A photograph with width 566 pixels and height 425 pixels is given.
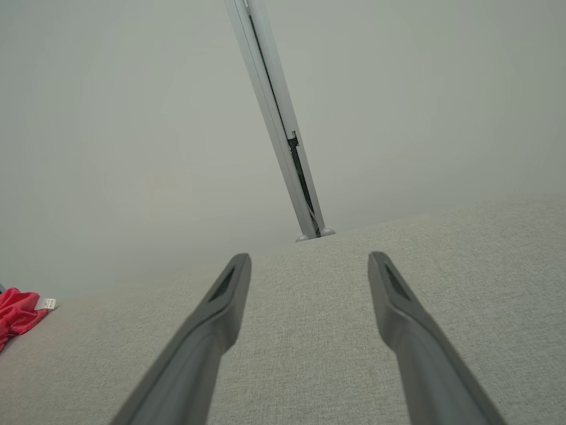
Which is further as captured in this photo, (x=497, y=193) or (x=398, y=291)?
(x=497, y=193)

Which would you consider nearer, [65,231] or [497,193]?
[497,193]

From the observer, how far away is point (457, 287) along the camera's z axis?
27.3cm

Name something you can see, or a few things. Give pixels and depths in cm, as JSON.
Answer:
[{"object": "post", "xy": [275, 118], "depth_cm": 68.9}]

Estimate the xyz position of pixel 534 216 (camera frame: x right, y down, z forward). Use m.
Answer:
(0.332, 0.004, 0.355)

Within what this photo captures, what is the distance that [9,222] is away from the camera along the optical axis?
2.812ft

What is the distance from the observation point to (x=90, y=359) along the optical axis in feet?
1.141

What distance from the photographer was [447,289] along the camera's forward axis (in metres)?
0.275

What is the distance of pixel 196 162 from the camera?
2.435 ft

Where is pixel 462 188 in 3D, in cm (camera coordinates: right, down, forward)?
(44.5, -6.2, 69.3)

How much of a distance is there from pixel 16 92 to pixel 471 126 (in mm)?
1057

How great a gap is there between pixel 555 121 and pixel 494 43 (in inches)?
9.04

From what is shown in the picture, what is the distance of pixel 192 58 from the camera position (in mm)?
659

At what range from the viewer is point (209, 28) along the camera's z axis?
0.634 meters

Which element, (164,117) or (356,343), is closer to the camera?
(356,343)

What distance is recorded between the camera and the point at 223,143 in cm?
71.9

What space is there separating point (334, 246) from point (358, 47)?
0.441 m

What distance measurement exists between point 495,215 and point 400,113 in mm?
352
